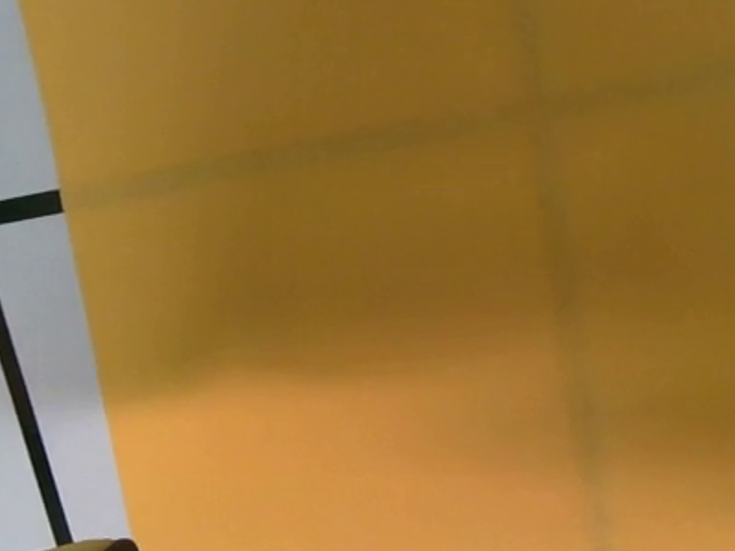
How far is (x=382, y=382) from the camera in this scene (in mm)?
120

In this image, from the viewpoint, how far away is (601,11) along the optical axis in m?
0.10

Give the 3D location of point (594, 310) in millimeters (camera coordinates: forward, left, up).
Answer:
(109, -35, -5)

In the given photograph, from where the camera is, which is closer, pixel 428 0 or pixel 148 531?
pixel 428 0

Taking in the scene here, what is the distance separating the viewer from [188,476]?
13.3cm

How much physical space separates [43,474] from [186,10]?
0.288 ft

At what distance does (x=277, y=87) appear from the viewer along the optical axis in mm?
115

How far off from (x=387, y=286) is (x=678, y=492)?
0.187 feet

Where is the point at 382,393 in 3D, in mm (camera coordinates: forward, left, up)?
(120, -3, -20)

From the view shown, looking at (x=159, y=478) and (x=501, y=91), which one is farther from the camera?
(x=159, y=478)

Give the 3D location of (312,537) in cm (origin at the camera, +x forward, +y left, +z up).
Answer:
(12.9, 1.0, -4.6)

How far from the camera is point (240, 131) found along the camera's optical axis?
11.8 cm

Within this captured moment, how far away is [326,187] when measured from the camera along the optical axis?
11.6 cm

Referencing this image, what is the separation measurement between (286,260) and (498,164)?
0.04m

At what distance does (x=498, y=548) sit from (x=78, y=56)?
0.11m

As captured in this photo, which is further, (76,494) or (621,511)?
(76,494)

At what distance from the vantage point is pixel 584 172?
0.10 metres

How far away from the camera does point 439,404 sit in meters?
0.12

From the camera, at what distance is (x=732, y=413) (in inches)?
4.16

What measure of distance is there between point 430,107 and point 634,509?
71mm

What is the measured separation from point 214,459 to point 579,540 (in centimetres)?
6.5
